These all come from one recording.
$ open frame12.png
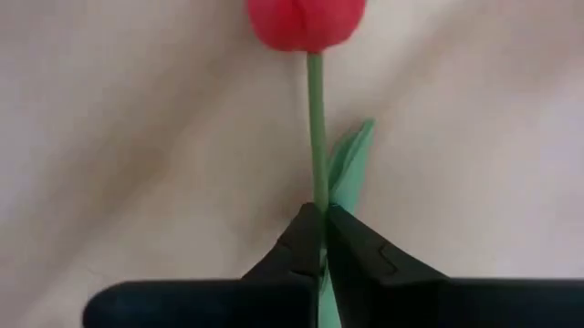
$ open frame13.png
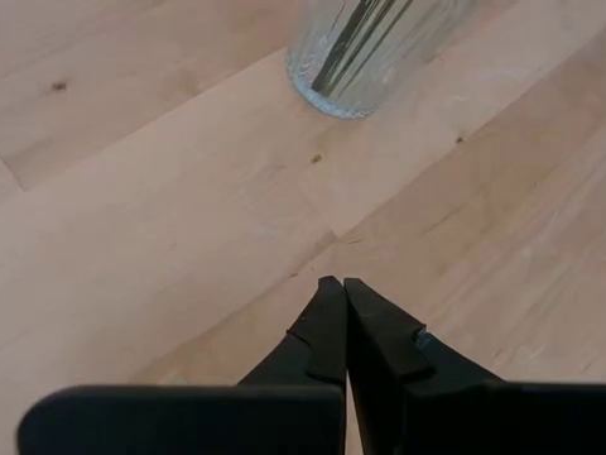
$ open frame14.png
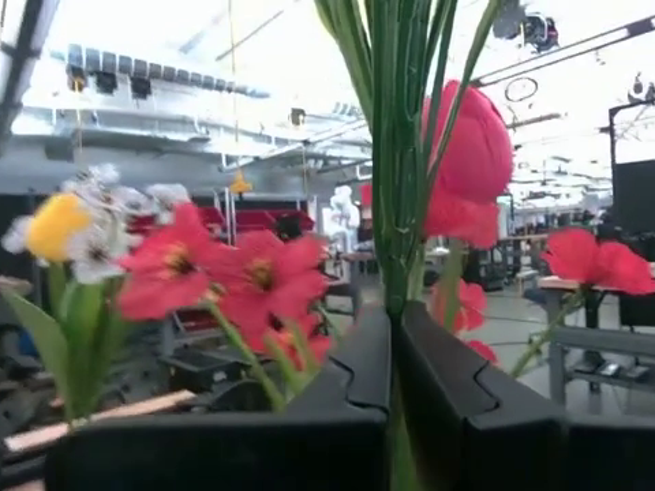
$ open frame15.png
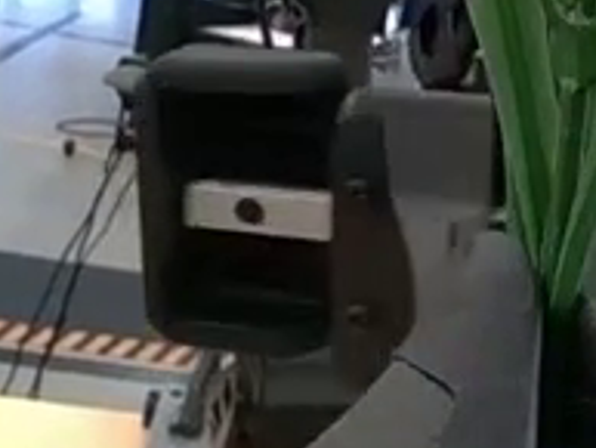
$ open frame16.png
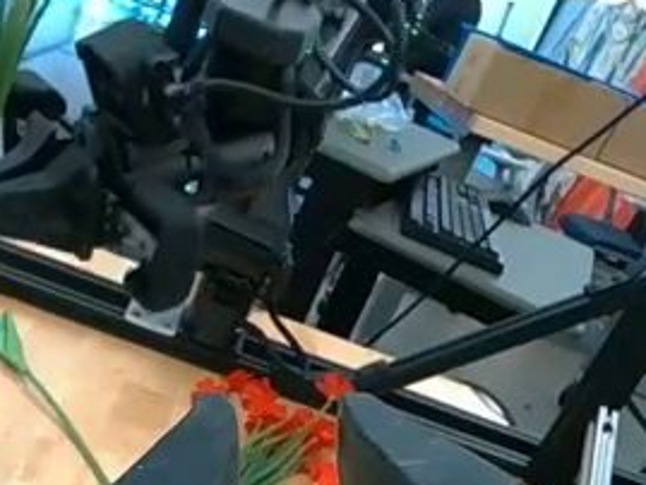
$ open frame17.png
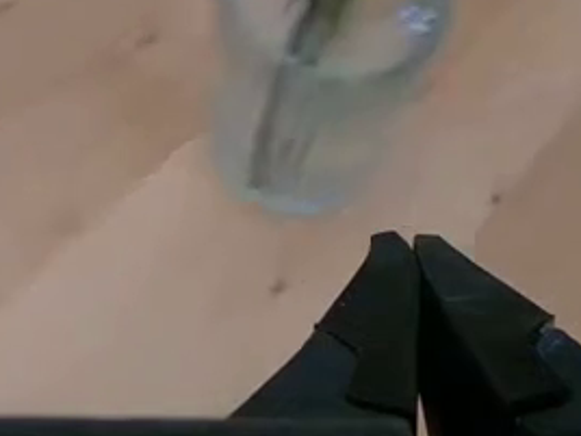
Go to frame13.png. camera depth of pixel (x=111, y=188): 17.8 cm
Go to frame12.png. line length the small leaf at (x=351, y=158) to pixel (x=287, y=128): 2.6 cm
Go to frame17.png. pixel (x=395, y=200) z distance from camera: 25.1 cm
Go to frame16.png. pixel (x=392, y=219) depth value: 137.1 cm
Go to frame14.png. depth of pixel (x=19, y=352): 46.2 cm
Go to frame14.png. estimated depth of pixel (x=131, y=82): 402.8 cm
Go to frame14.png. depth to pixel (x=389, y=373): 7.1 cm
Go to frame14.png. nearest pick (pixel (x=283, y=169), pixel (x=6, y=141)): pixel (x=6, y=141)
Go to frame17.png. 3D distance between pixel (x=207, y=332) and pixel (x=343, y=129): 8.0 cm
